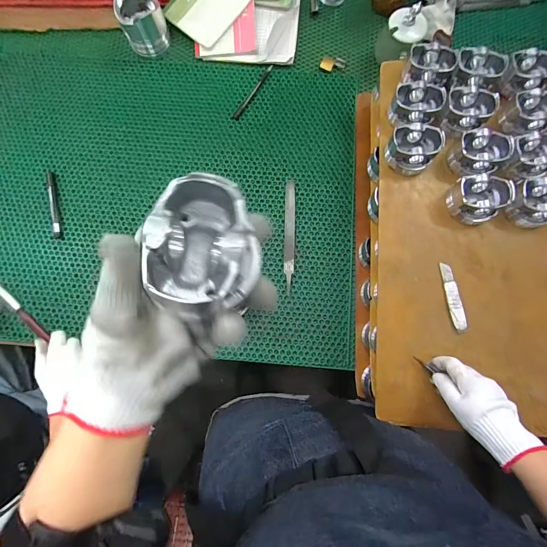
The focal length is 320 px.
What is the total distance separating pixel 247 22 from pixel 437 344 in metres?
0.768

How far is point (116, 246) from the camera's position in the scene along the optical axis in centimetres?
17.8

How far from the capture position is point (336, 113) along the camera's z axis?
68.9 cm

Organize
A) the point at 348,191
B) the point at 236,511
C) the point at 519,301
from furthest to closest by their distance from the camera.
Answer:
the point at 348,191 > the point at 519,301 > the point at 236,511

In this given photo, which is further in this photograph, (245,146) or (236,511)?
(245,146)

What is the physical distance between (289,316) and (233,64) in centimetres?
57.1

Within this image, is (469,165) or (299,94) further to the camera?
(299,94)

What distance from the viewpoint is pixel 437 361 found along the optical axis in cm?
46.8

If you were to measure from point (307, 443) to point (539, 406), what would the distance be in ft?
1.320

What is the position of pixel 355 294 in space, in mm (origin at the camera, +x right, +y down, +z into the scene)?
(160, 42, 622)

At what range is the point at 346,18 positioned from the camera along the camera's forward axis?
2.387 ft

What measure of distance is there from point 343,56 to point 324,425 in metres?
0.742

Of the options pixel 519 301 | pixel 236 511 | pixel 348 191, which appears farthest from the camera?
pixel 348 191

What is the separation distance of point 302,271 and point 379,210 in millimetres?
184

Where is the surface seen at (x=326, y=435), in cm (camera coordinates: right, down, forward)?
(5.7, 17.4, 34.1)

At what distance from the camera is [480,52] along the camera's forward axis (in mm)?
544

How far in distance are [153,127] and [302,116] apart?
1.067ft

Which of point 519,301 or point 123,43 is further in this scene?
point 123,43

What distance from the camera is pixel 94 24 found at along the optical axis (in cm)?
71.8

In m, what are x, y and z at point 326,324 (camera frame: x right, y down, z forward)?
(0.103, 0.097, 0.612)

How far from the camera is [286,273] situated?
24.56 inches

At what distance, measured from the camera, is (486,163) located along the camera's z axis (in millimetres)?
510

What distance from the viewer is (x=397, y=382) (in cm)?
48.7
